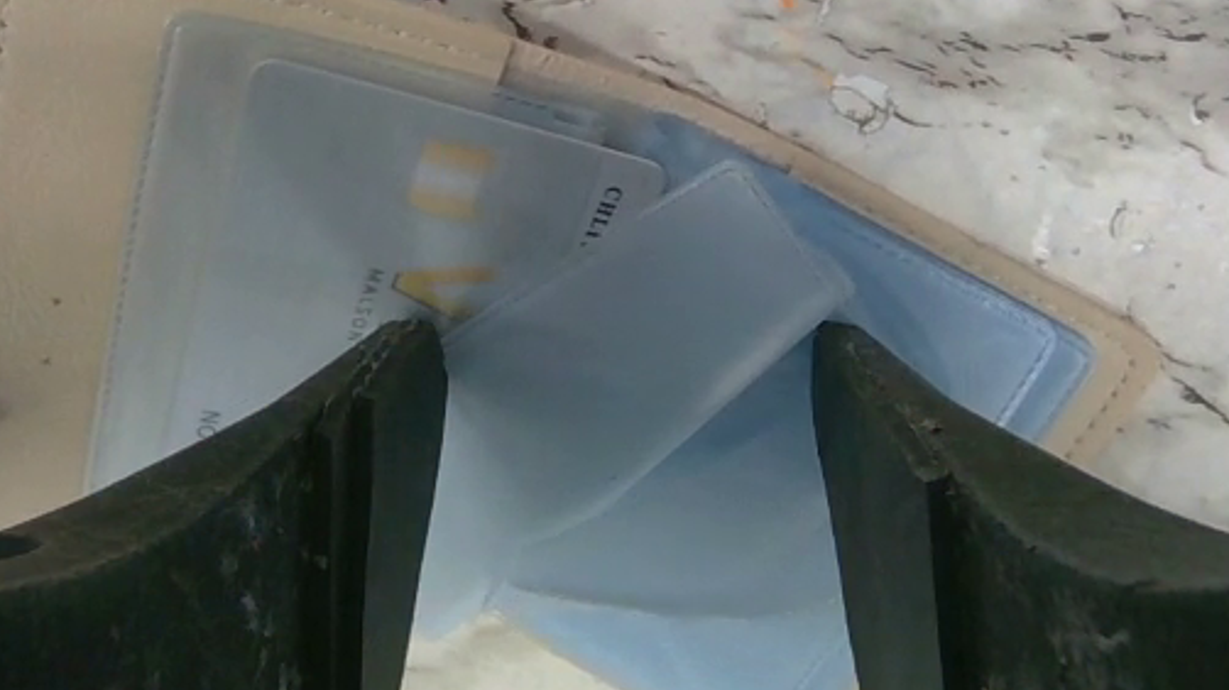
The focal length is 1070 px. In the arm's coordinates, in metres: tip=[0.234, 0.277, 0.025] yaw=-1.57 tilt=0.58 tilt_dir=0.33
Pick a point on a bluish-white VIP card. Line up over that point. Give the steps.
Bluish-white VIP card: at (407, 204)
Where the gripper would land: (625, 344)
Gap right in the image ≈ -0.025 m
Gap up in the image ≈ 0.023 m
Image right, in the arm's axes = (cos(yaw), sin(yaw)) = (cos(-1.57), sin(-1.57)) = (0.001, -1.000)
Image up, in the arm's axes = (-sin(yaw), cos(yaw)) = (1.000, 0.001)
Move = gap right × image right + gap up × image up = -0.025 × (0.001, -1.000) + 0.023 × (1.000, 0.001) = (0.023, 0.025) m
Goal = tip + move = (0.234, 0.277) + (0.023, 0.025) = (0.257, 0.302) m
Distance to move = √(0.023² + 0.025²) = 0.034 m
Lined up before the move (within 0.02 m)? 0.034 ≥ 0.02, so no
